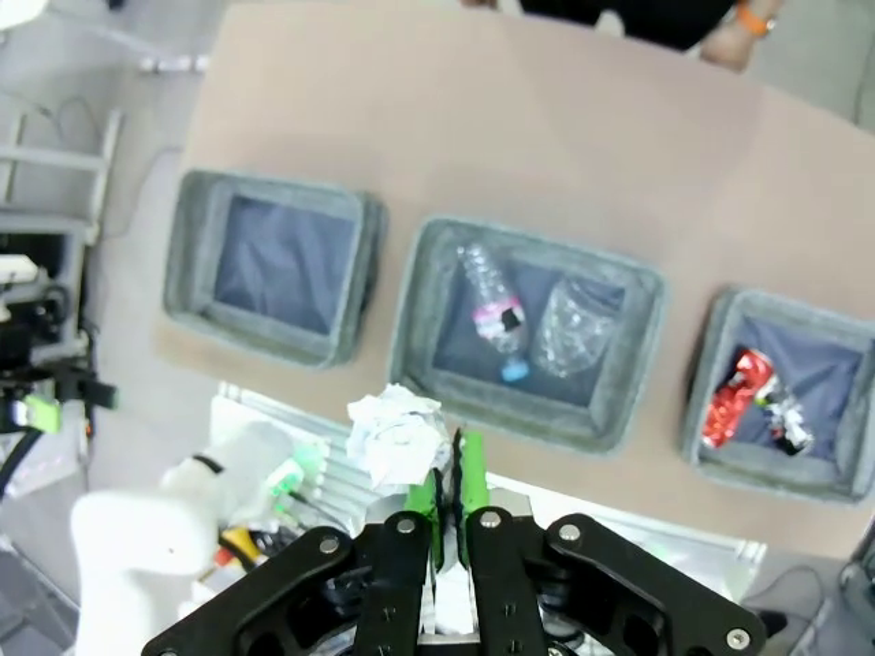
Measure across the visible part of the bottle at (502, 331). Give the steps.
Physical span: about 16.9 cm
Endpoints: (473, 242), (519, 379)
Apparent span = sqrt((519 - 473)^2 + (379 - 242)^2) = 145 px
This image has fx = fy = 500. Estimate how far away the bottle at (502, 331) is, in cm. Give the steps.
Distance from the camera = focal length * physical span / apparent span = 500 * 16.9 / 145 = 58.3 cm
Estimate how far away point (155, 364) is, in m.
1.870
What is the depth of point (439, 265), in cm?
61.3
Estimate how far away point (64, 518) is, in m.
2.277
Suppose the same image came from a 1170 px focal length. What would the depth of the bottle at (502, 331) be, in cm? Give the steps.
Distance from the camera = focal length * physical span / apparent span = 1170 * 16.9 / 145 = 136.4 cm
